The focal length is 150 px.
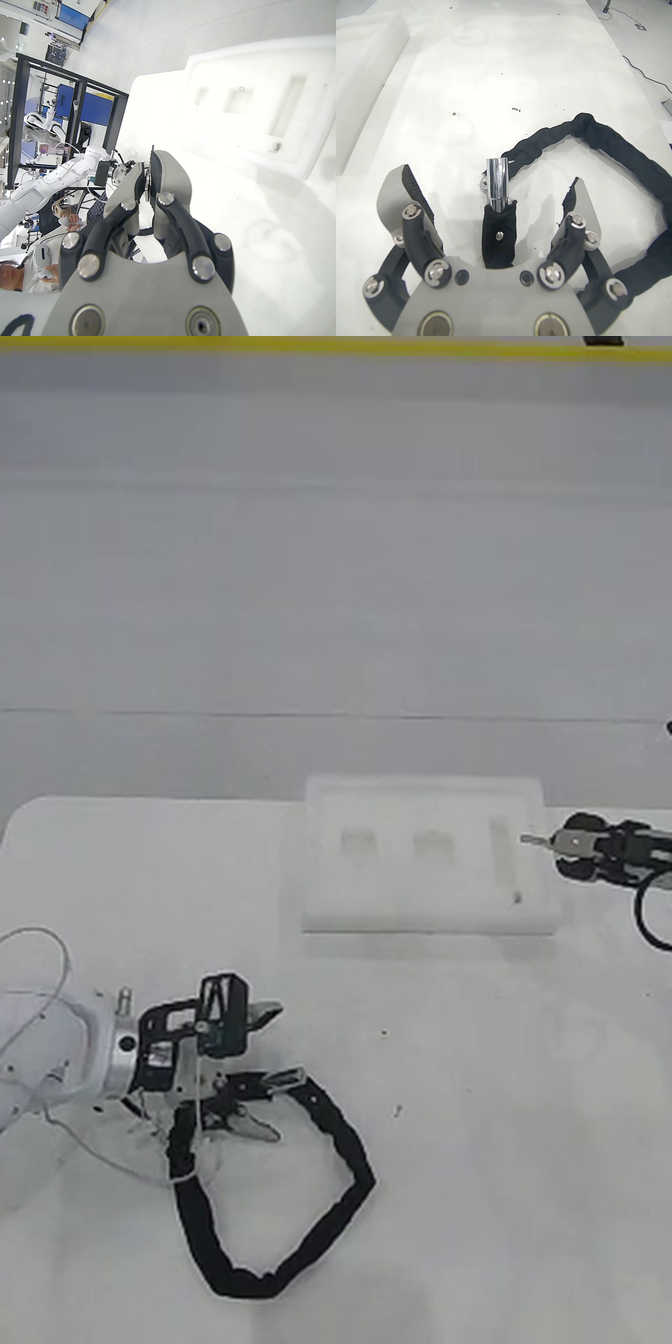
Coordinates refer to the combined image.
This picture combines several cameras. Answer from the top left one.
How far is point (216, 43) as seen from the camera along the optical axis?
1079 millimetres

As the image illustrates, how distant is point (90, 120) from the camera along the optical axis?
2.18 meters

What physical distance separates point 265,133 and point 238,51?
0.565 ft

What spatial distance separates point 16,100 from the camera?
0.69 meters

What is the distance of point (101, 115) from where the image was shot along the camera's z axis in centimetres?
223.2

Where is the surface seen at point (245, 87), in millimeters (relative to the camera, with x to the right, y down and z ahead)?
(144, -149, 284)

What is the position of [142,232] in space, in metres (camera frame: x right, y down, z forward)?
(-0.090, 0.216, 0.504)

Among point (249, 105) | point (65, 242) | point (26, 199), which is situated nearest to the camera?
point (65, 242)

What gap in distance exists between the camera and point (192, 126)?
36.5 centimetres

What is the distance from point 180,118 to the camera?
0.39 metres

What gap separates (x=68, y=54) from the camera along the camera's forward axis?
477.7 centimetres

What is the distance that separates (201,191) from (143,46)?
2254 mm

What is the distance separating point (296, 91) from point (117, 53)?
10.733ft

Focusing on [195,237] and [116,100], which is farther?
[116,100]

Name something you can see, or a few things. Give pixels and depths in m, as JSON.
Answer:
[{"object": "key", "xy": [146, 184], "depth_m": 0.113}]

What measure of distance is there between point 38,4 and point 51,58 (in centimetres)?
154.4

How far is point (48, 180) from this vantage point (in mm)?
506

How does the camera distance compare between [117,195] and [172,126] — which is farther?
[172,126]
